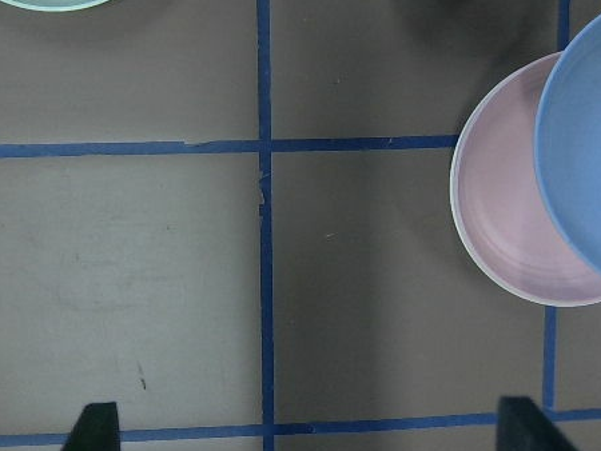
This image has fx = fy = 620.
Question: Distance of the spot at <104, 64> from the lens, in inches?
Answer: The distance between the lens and the spot at <104, 64> is 18.4 inches.

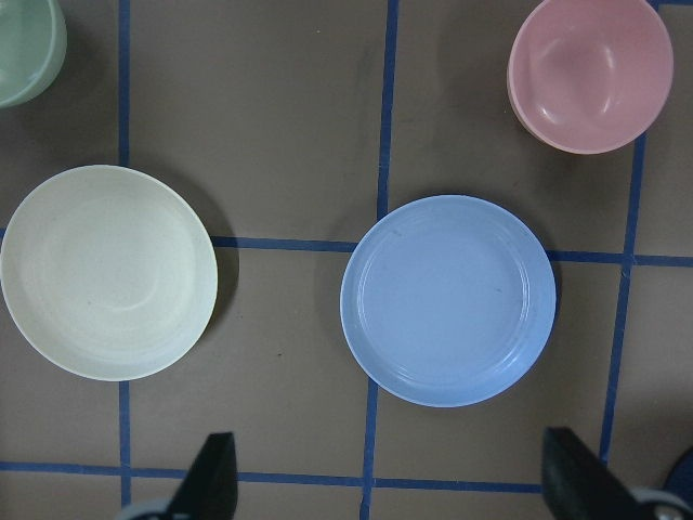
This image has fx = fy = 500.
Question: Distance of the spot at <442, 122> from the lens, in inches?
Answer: The distance between the lens and the spot at <442, 122> is 18.6 inches.

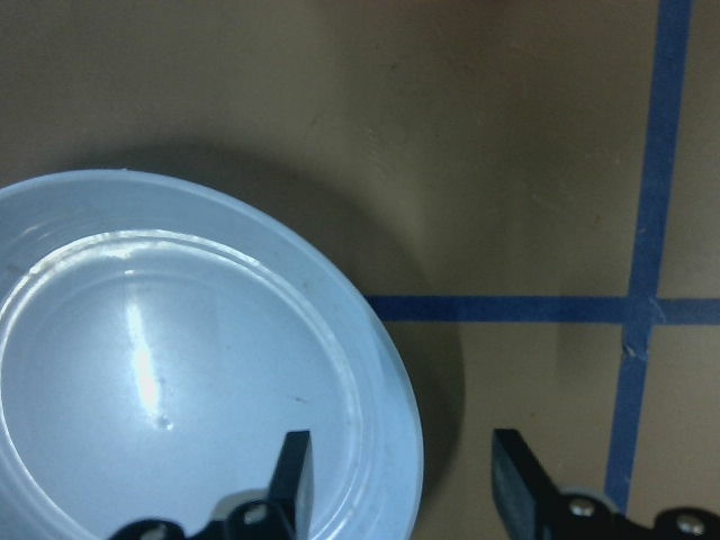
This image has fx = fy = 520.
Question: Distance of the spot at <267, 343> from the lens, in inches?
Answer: The distance between the lens and the spot at <267, 343> is 7.6 inches.

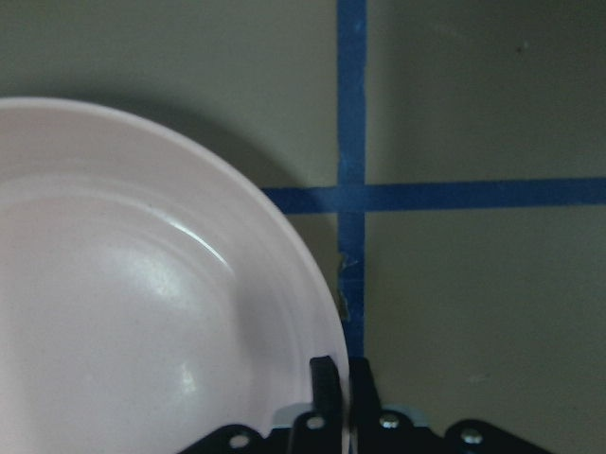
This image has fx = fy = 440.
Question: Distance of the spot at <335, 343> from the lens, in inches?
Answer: The distance between the lens and the spot at <335, 343> is 6.0 inches.

